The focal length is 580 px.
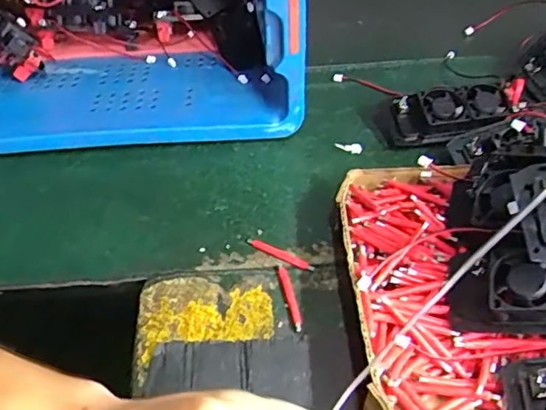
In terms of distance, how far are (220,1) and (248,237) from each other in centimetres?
32.4

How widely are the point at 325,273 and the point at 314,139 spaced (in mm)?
166

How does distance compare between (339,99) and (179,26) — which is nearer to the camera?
(339,99)

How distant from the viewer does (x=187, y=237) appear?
47.1cm

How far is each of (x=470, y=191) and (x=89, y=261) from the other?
28.9 cm

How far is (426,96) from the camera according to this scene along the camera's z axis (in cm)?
52.7

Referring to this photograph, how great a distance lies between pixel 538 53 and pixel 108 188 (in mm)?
439

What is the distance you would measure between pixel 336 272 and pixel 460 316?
102mm

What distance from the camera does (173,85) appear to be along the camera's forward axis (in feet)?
1.990

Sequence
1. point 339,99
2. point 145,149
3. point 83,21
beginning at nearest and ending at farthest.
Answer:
1. point 145,149
2. point 339,99
3. point 83,21

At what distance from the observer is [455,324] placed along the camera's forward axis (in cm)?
36.3

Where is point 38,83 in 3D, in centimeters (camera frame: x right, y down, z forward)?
(-25.3, -13.1, 62.6)

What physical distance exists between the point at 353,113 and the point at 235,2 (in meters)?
0.200

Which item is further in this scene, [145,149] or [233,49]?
[233,49]

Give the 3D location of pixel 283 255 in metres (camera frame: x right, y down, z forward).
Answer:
(0.008, 0.039, 0.449)

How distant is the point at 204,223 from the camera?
0.483 meters

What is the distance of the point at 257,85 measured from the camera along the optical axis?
0.596m

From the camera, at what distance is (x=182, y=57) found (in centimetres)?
65.3

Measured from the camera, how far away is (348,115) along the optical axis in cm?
57.4

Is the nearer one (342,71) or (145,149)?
(145,149)

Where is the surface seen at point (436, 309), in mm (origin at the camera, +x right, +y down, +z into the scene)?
(105, 67, 371)

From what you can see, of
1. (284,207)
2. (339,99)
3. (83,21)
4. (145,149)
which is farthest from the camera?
(83,21)

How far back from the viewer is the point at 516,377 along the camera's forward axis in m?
0.329
